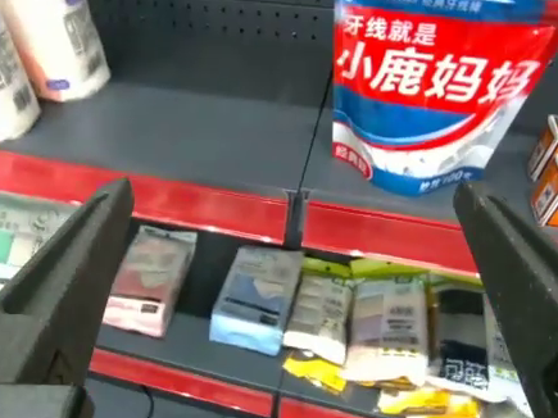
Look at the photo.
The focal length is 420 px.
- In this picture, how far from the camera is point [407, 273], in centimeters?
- 72 centimeters
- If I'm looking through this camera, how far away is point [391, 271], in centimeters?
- 75 centimeters
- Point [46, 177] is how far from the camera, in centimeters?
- 39 centimeters
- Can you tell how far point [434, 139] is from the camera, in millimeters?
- 320 millimeters
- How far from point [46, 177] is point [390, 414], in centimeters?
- 55 centimeters
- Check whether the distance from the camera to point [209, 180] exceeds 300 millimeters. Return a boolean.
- True
